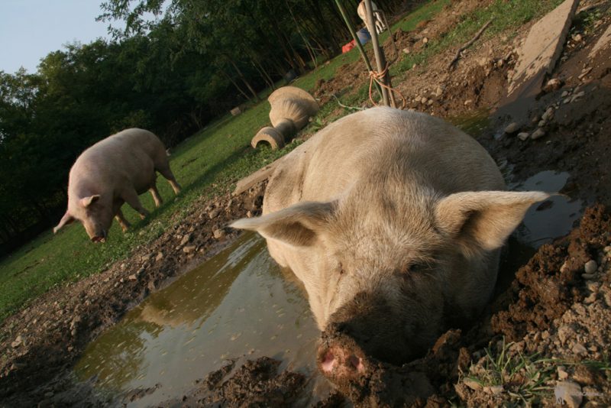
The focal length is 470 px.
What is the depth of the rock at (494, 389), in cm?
182.9
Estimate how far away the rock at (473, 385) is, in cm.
190.9
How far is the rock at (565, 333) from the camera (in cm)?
187.7
